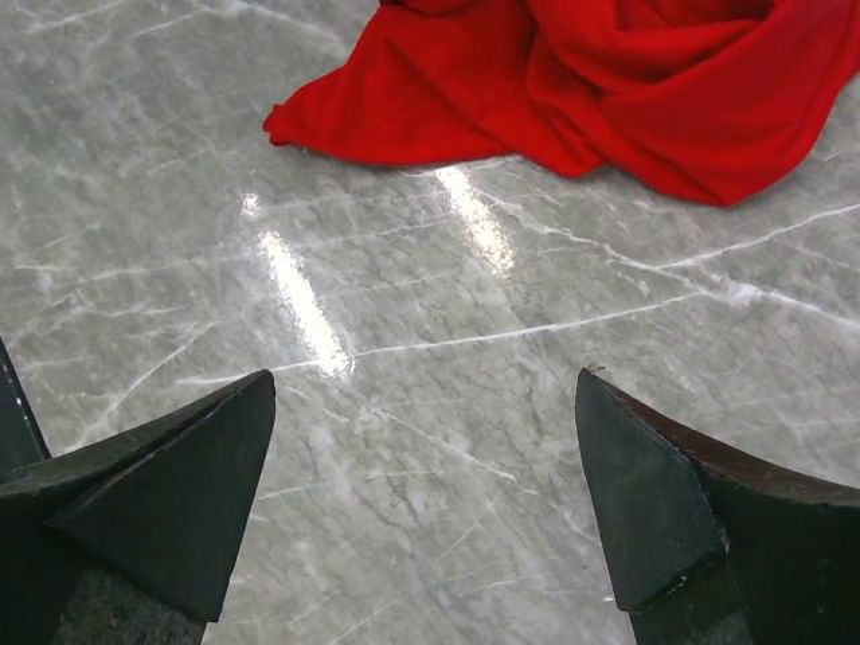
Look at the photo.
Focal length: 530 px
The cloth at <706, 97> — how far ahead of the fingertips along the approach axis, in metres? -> Roughly 0.161 metres.
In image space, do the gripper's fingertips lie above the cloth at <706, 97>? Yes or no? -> No.
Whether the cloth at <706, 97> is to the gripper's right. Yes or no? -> Yes.
